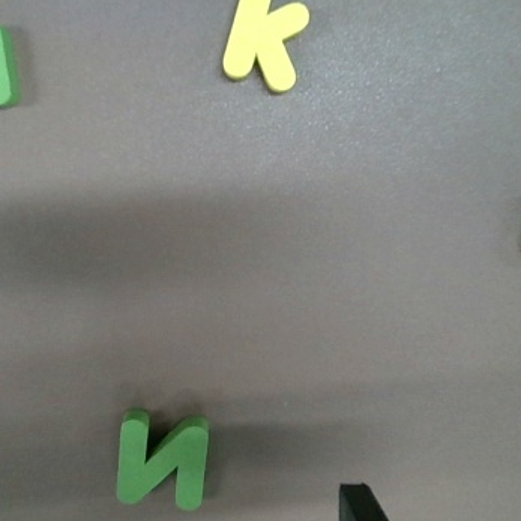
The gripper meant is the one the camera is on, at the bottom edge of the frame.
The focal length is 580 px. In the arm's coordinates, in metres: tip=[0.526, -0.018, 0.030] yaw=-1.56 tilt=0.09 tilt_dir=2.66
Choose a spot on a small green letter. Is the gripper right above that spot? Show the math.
Small green letter: pixel (182, 451)
Where the gripper would land: (177, 445)
Error right in the image ≈ 0.002 m
Error up in the image ≈ -0.002 m
Image right, in the arm's axes = (cos(yaw), sin(yaw)) = (cos(-1.56), sin(-1.56)) = (0.011, -1.000)
Image up, in the arm's axes = (-sin(yaw), cos(yaw)) = (1.000, 0.011)
Move = error right · image right + error up · image up = 0.002 · (0.011, -1.000) + (-0.002) · (1.000, 0.011) = (-0.002, -0.002) m
New position = tip + move = (0.526, -0.018) + (-0.002, -0.002) = (0.524, -0.020) m
Distance to move = √((-0.002)² + (-0.002)²) = 0.003 m
Lined up (within 0.02 m)? 0.003 < 0.02, so yes
